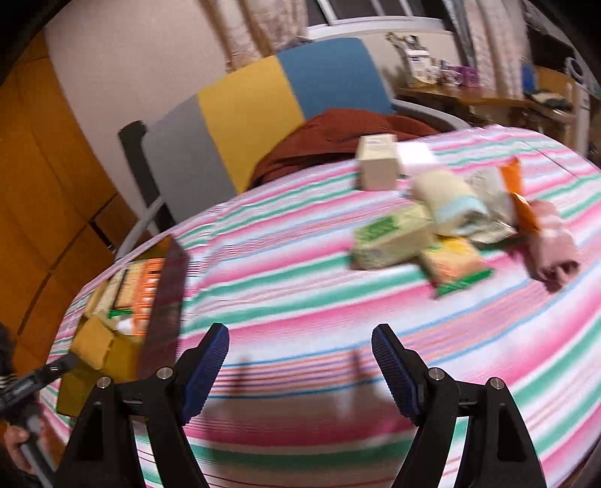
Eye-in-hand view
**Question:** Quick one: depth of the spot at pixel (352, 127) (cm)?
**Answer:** 38.4

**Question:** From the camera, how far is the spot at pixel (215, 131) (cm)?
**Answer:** 79.4

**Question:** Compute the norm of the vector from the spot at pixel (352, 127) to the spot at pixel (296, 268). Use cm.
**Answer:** 32.3

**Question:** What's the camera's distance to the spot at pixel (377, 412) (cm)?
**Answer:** 11.9

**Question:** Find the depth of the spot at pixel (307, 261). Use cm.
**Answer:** 24.2

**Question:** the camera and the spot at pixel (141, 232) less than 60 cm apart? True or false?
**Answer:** False

